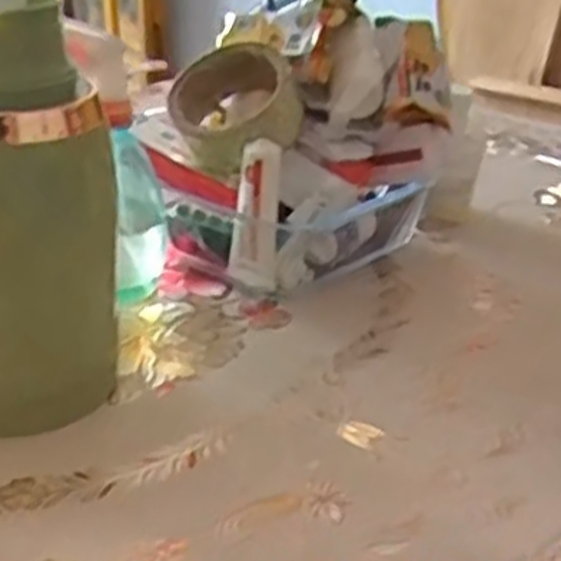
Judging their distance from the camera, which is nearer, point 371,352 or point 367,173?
point 371,352

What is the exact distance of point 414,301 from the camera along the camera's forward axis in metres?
0.704

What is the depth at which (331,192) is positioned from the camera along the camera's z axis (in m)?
0.652

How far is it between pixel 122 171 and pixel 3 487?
0.831ft

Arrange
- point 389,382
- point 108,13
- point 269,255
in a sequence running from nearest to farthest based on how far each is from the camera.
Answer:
point 389,382
point 269,255
point 108,13

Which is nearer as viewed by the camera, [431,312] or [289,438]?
[289,438]

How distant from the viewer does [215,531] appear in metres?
0.452

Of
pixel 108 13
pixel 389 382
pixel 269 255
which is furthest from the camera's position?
pixel 108 13

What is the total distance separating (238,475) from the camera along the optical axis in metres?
0.493

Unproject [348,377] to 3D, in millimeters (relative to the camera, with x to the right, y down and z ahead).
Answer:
(42, 60, 595)

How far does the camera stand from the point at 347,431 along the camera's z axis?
53.8cm

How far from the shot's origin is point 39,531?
0.435 metres

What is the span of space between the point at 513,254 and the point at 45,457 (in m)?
0.440

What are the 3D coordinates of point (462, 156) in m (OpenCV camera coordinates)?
(0.149, -0.101, 0.799)

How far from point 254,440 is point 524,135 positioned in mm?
690

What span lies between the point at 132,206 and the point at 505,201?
0.411m

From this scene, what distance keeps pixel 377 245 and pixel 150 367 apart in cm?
24.9

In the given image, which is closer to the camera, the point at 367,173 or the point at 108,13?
the point at 367,173

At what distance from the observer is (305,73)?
68.8 cm

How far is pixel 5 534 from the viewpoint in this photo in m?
0.430

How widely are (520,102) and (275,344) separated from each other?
4.737ft

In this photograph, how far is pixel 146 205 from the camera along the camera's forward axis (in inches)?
25.72

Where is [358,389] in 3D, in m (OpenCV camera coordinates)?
(0.047, 0.066, 0.577)
